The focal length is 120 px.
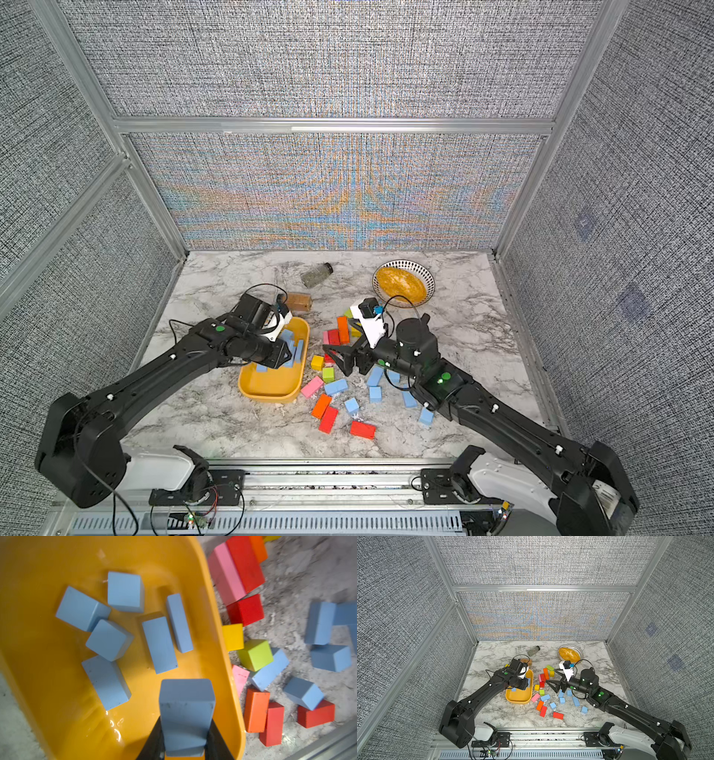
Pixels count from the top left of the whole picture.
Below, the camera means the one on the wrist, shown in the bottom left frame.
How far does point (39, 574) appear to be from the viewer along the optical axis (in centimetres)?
10.5

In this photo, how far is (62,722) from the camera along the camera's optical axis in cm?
11.0

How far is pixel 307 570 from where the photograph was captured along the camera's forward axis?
0.614 feet

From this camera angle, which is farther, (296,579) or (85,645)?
(296,579)

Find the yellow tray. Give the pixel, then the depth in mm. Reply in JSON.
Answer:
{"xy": [218, 629], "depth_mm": 107}

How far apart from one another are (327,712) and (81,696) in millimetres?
365

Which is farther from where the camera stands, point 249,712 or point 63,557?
point 249,712

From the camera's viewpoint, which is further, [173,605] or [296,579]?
[296,579]

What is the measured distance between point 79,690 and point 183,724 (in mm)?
132

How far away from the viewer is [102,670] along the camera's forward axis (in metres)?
0.139

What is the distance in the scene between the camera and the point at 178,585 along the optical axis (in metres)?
0.151

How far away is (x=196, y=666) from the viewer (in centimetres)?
17.0

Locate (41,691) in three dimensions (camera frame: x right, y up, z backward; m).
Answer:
(-0.114, -0.031, -0.100)

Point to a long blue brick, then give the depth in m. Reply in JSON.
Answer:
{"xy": [186, 707], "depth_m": 0.058}

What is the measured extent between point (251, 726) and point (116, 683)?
195 millimetres

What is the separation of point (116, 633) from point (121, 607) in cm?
2.6

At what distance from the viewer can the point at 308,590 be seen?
0.628ft

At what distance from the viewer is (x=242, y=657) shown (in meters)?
0.172

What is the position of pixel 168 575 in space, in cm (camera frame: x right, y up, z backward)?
(-1.7, 8.3, -14.9)
